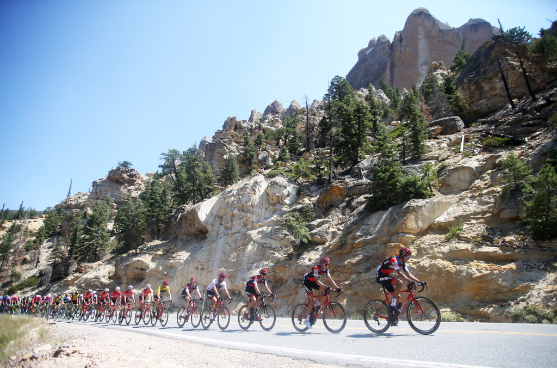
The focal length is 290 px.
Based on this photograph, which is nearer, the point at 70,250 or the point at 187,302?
the point at 187,302

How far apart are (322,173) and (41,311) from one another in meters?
30.1

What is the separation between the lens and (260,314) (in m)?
9.76

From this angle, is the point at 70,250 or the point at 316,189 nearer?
the point at 316,189

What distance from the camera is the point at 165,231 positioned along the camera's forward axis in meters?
39.6

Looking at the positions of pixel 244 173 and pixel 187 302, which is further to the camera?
pixel 244 173

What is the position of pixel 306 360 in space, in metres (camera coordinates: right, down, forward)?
(0.50, 3.16, 5.26)

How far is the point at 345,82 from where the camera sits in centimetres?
4838

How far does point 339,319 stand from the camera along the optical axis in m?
7.87

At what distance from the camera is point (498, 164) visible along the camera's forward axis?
1741 centimetres

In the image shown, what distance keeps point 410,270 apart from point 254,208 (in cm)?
1705

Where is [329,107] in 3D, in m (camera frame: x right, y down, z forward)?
(7.57, -11.26, 43.19)

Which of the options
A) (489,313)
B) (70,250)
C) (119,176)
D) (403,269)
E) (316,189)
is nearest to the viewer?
(403,269)

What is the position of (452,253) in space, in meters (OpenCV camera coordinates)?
(8.60, 3.43, 14.51)

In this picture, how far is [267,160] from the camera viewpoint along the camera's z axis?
49.0m

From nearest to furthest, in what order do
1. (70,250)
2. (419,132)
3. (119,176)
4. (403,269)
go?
(403,269) → (419,132) → (70,250) → (119,176)

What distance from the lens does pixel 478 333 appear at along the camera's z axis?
653cm

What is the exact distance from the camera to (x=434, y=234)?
16156mm

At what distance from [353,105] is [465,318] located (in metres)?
27.6

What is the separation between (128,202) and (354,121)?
44.6m

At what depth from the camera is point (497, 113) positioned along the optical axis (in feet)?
92.3

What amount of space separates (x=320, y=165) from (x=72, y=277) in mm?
34971

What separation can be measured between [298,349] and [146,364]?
3057mm
